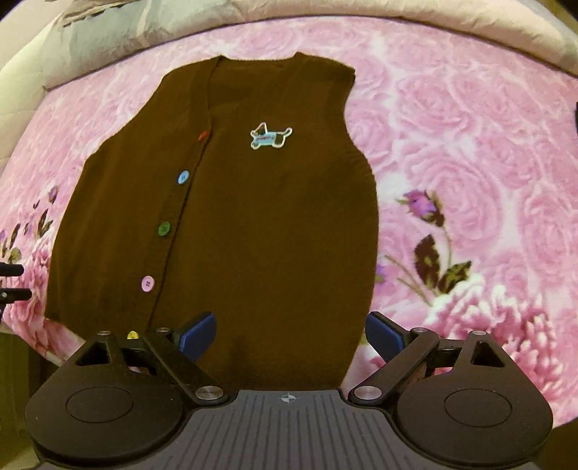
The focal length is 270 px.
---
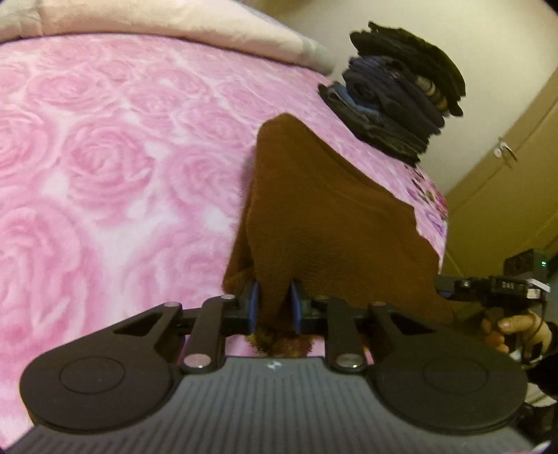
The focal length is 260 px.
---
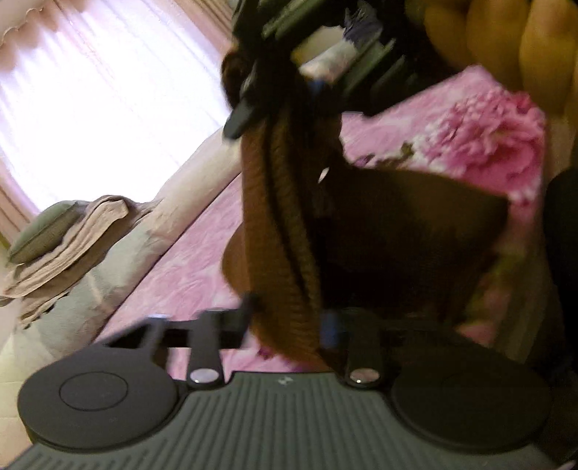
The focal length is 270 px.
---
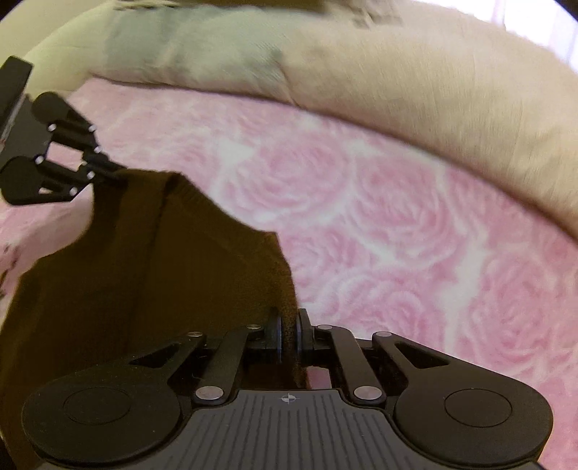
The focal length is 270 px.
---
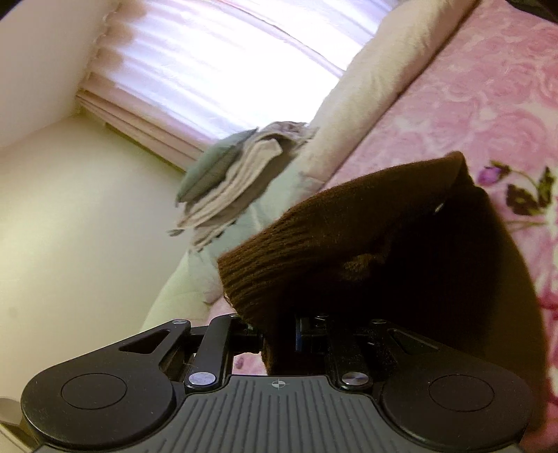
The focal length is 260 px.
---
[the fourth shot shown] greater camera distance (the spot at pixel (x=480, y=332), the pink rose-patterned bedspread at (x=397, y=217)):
the pink rose-patterned bedspread at (x=397, y=217)
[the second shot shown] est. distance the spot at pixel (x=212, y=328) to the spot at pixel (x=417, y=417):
6.2cm
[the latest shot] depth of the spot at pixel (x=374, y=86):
61.4cm
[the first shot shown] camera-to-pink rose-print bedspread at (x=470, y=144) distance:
28.0cm
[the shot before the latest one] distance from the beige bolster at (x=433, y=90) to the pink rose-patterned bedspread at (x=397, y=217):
17.0cm
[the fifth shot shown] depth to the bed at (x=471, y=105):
29.2cm
